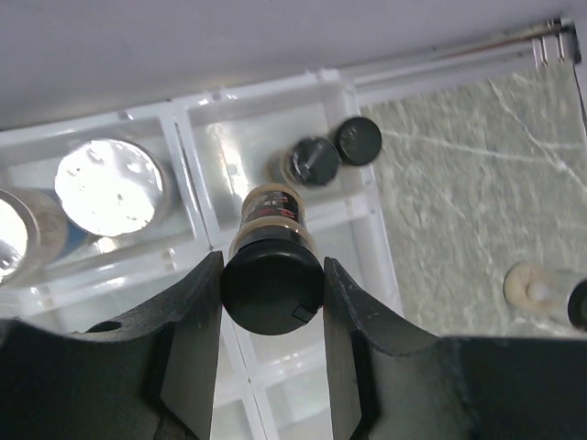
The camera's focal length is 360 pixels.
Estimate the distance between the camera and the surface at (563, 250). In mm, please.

495 millimetres from the camera.

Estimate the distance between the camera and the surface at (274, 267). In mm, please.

129 millimetres from the camera.

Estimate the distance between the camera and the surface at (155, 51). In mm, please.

252 millimetres from the camera.

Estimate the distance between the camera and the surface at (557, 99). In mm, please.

472 millimetres from the camera.

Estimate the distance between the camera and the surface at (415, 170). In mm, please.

424 millimetres from the camera.

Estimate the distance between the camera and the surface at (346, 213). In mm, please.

319 millimetres from the camera.

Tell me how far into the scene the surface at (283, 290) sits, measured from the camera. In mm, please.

103 millimetres.

